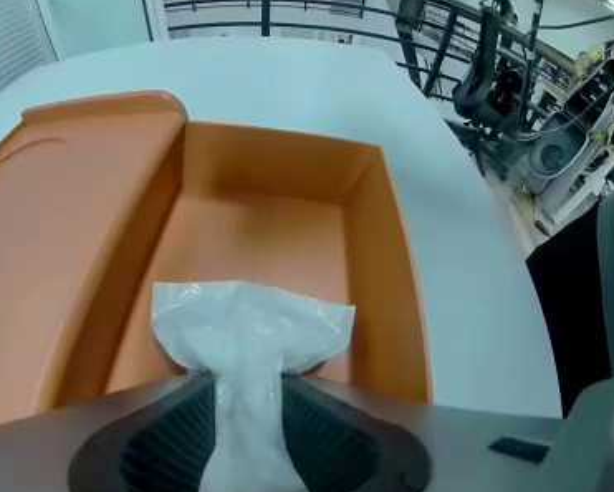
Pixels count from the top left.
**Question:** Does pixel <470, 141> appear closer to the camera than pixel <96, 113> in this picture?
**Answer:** no

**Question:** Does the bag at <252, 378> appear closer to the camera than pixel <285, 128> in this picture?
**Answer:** yes

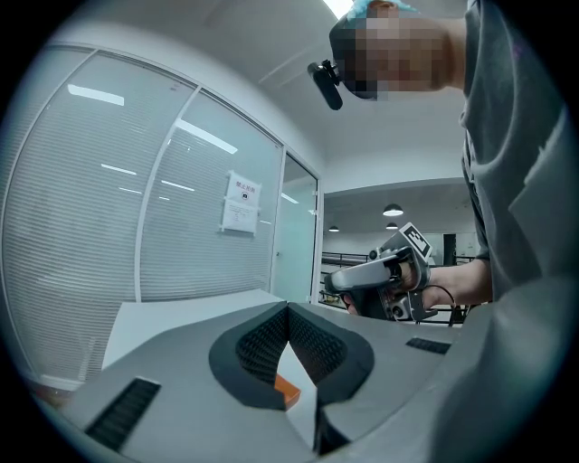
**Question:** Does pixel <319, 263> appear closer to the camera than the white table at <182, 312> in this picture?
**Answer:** no

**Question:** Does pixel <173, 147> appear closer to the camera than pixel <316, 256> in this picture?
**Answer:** yes

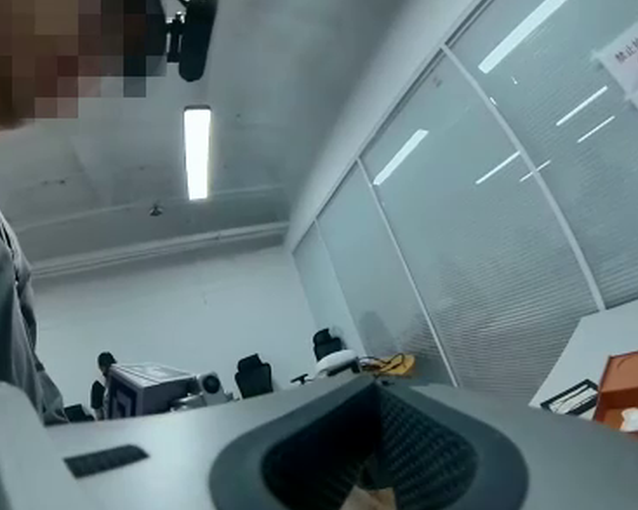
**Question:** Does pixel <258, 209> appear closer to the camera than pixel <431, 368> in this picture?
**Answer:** no

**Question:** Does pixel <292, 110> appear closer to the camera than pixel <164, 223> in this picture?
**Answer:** yes

